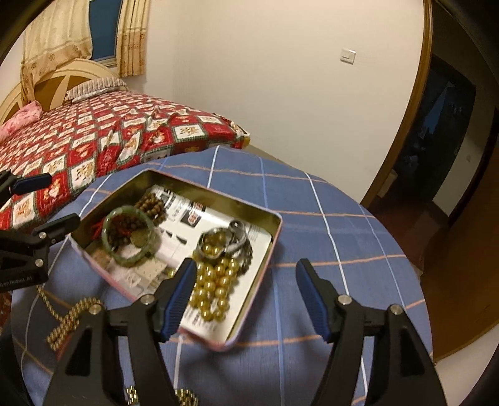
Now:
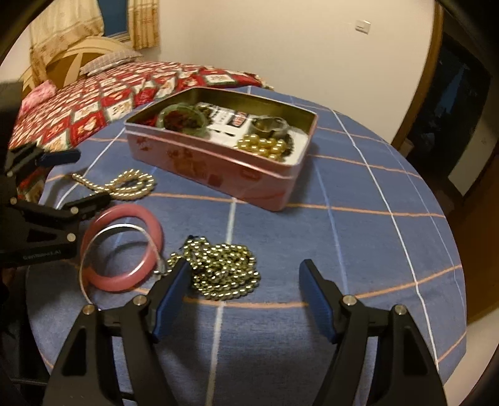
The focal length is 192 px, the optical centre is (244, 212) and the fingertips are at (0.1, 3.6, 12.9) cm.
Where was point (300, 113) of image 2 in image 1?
[262, 213]
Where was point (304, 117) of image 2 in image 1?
[266, 216]
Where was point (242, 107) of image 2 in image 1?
[199, 198]
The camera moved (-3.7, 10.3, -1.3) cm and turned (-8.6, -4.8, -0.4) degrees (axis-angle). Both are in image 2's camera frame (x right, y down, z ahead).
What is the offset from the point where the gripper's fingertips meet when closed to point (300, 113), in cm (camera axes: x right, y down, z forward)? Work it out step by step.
Same point in image 1: (262, 213)
Lens distortion: too large to triangulate
Depth ~ 22.6 cm
Right of the camera ~ 7.6 cm
Down from the camera ~ -13.4 cm
Offset = (right, down, depth) - fingertips = (7.6, -13.4, 22.6) - (0.1, 3.6, 12.9) = (7.5, -17.0, 9.7) cm
Between the fingers? no
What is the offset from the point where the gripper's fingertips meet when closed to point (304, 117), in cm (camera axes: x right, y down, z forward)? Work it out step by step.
Same point in image 1: (266, 216)
Lens distortion: too large to triangulate
Depth ~ 22.8 cm
Right of the camera ~ 8.2 cm
Down from the camera ~ -13.0 cm
Offset = (right, down, depth) - fingertips = (8.2, -13.0, 22.8) - (0.1, 3.6, 12.9) = (8.1, -16.6, 9.9) cm
Between the fingers? no
